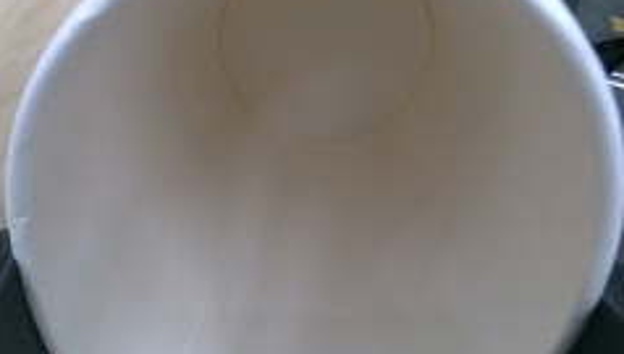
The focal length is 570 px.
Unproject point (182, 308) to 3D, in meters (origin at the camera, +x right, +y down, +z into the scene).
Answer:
(-0.023, 0.023, 0.096)

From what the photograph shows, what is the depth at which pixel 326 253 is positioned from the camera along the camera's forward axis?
0.373ft

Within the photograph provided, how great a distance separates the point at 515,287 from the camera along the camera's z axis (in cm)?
8.3

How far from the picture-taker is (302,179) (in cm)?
13.2

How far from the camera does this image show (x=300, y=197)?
5.01 inches

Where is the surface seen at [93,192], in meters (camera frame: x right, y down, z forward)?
(-0.033, 0.002, 0.082)

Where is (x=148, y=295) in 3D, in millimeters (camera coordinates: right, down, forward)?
(-28, 20, 92)

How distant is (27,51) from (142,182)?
21.9cm

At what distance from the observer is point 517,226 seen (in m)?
0.083

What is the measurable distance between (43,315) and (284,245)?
0.053 metres

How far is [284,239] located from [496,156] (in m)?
0.045

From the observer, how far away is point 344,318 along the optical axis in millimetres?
102

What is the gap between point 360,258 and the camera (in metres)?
0.110

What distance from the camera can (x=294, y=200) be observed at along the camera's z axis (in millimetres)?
126

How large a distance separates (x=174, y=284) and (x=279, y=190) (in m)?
0.039

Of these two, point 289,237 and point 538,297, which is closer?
point 538,297

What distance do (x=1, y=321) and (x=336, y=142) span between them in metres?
0.091

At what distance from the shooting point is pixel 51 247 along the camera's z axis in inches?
2.94

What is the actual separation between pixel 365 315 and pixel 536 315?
0.099 feet
